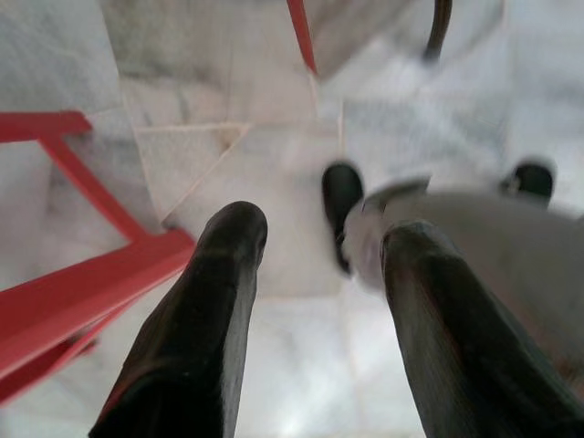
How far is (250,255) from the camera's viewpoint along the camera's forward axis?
0.284 ft

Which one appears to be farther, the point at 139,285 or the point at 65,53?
the point at 65,53

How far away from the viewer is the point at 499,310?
0.206 ft

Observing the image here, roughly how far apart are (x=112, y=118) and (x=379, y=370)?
65.1 centimetres

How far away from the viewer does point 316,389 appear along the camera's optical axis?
0.72 meters

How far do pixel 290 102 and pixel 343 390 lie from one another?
1.757 ft

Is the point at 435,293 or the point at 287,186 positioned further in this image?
the point at 287,186

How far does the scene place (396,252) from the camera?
0.302 ft

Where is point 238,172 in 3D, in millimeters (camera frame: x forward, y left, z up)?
(633, 93, 82)

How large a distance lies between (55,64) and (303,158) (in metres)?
0.44

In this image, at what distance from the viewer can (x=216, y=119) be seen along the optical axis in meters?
0.62

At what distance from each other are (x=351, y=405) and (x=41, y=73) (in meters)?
0.81

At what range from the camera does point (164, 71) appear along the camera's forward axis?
605 millimetres

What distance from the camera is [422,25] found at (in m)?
0.57

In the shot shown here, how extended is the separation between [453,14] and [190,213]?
52.6 centimetres

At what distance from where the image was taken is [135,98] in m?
0.62

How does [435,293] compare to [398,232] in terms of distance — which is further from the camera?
[398,232]

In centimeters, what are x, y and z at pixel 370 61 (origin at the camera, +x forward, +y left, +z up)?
(58.9, -11.9, 25.0)

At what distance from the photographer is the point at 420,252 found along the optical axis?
0.08 meters

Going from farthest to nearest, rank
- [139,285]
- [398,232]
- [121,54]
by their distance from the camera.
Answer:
1. [121,54]
2. [139,285]
3. [398,232]

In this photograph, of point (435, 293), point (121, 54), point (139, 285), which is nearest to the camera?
point (435, 293)

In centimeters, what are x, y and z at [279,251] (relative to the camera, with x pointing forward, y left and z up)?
(65.9, 2.5, -5.4)

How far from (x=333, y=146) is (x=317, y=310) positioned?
293 mm
